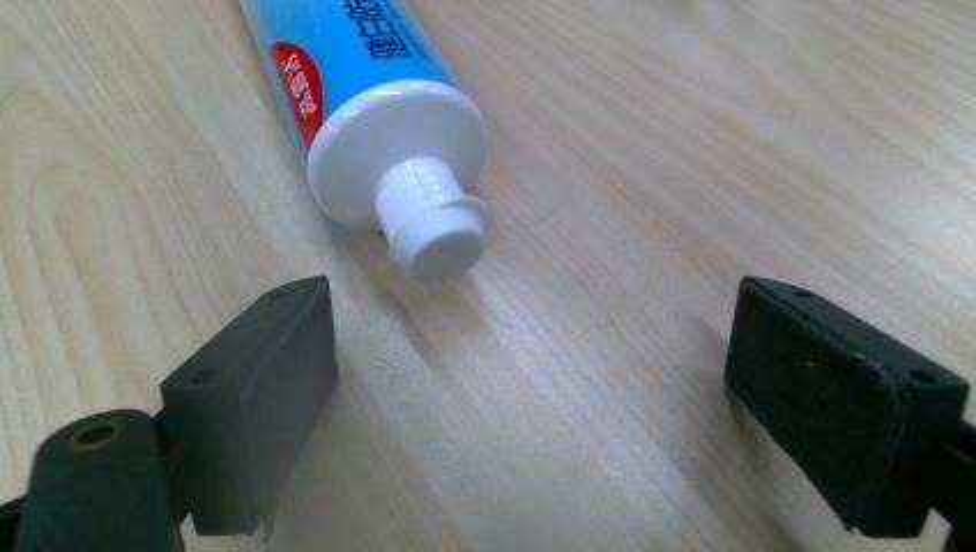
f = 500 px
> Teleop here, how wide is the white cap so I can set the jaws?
About 18 mm, judging by the image.
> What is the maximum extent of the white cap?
close to 25 mm
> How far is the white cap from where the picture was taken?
I'd say 94 mm.
